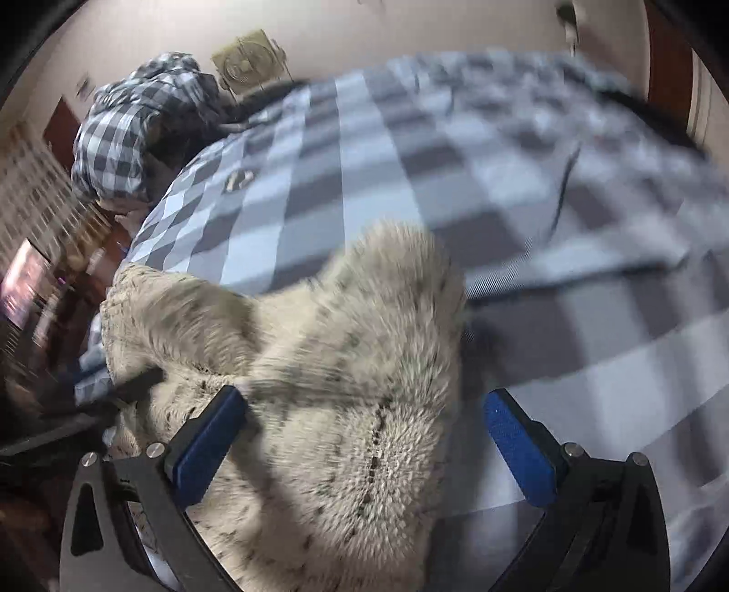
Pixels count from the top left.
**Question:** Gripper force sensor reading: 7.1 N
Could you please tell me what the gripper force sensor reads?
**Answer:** The gripper force sensor reads 7.1 N.

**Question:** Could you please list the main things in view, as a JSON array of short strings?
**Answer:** ["two gripper jaws with pads", "fluffy pale cloth-like item", "bed with a checked cover", "bundle of checked fabric", "square fan-like object", "pale wall"]

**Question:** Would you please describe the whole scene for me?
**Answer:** The photo shows a bed with a checked cover in a room, seen past the two jaws of a gripper. A fluffy, pale cloth-like item lies close to the camera, and a bundle of checked fabric sits towards the back left. A pale wall and what looks like a fan are in the background.

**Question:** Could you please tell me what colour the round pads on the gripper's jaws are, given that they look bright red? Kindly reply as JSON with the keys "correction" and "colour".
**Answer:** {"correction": "The pads on the gripper's jaws are not bright red or round; they are blue and roughly rectangular.", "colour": "blue"}

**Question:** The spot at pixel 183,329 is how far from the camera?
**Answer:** 12.2 cm

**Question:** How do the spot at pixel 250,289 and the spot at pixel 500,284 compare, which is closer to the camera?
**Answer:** the spot at pixel 500,284

